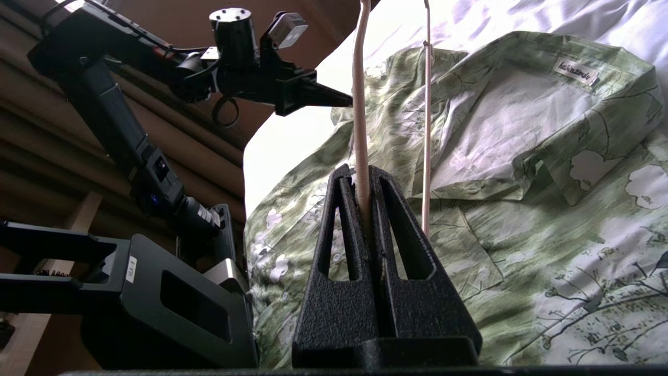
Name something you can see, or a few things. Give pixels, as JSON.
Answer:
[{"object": "hanger", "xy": [360, 105]}]

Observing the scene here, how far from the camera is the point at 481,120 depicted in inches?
16.73

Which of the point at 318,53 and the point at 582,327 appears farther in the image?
the point at 318,53

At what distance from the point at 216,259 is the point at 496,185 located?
22.41 inches

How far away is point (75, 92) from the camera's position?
0.484 metres

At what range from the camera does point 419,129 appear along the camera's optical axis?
503 millimetres

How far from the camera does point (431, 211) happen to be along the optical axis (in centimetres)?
40.3

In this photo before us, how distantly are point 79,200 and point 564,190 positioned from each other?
66.26 inches

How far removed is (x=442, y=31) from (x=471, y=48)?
10.8cm

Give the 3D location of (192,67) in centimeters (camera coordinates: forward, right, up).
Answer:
(46.0, -19.7, 16.7)

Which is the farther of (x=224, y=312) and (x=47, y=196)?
(x=47, y=196)

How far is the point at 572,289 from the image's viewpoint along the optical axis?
0.888ft

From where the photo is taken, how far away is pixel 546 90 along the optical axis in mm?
384

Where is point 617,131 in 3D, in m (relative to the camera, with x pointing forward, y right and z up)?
(0.291, 0.248, 0.051)

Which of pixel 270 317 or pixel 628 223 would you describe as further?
pixel 270 317

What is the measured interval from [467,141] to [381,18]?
461mm

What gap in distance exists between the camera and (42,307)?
33.9 centimetres

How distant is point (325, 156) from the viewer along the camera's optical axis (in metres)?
0.610
